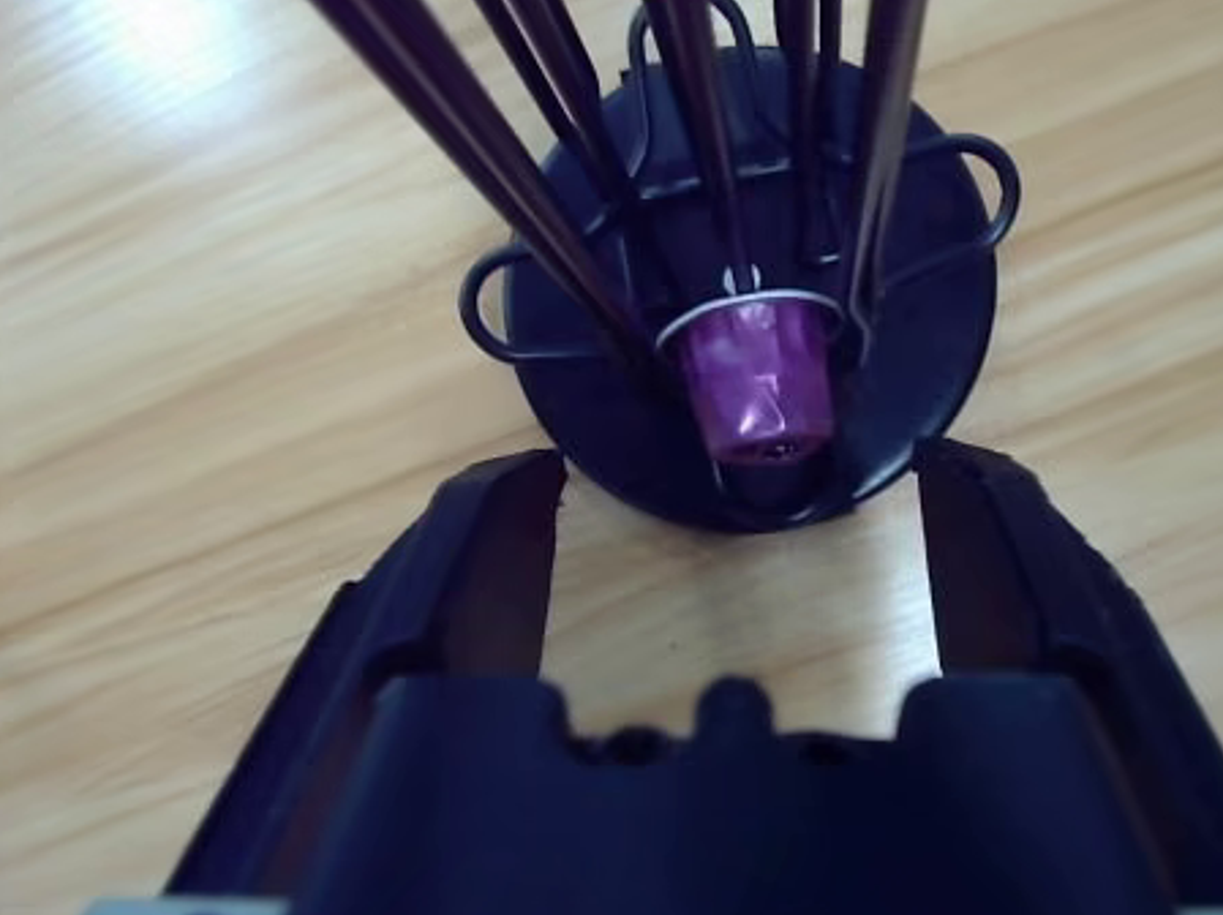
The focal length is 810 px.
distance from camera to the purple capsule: 141 mm
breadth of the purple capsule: 27 mm
